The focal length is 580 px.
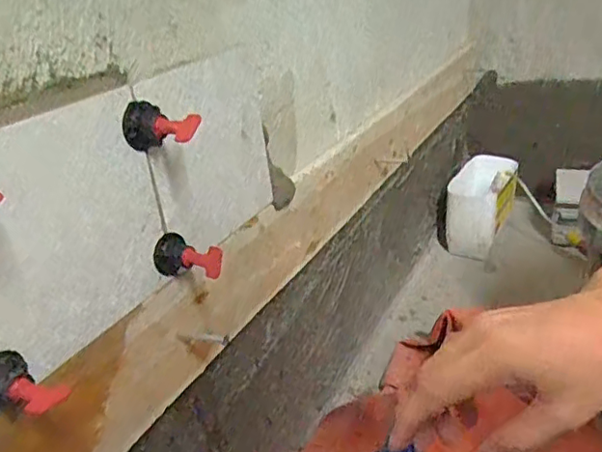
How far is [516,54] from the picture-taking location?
138.9cm

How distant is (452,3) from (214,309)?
0.93m

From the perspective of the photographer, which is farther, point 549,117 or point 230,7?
point 549,117

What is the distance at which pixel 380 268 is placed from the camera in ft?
3.20

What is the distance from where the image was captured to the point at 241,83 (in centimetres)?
51.6

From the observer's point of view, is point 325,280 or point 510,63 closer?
point 325,280

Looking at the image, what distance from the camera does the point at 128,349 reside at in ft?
1.37

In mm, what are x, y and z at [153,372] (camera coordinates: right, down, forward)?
(-116, 115, 453)

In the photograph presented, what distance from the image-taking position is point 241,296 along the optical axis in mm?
548

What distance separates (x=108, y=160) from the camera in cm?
38.3

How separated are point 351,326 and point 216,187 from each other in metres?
0.44

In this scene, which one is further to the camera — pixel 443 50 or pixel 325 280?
pixel 443 50

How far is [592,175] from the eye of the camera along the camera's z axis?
0.78m

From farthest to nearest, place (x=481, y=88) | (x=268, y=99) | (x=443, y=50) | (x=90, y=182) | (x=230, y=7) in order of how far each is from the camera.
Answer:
(x=481, y=88)
(x=443, y=50)
(x=268, y=99)
(x=230, y=7)
(x=90, y=182)

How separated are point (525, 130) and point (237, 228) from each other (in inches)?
49.22

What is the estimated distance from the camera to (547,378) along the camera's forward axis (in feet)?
1.07

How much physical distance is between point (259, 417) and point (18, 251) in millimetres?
399

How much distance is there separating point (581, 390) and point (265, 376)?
0.39 meters

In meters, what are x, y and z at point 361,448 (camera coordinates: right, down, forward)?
(0.070, 0.259, 0.671)

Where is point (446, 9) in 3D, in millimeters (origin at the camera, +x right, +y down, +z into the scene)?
(301, -449, 1195)

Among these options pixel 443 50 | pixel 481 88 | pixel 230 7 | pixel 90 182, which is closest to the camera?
pixel 90 182

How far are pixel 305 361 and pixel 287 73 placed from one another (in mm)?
359

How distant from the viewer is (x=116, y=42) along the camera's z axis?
0.40 meters
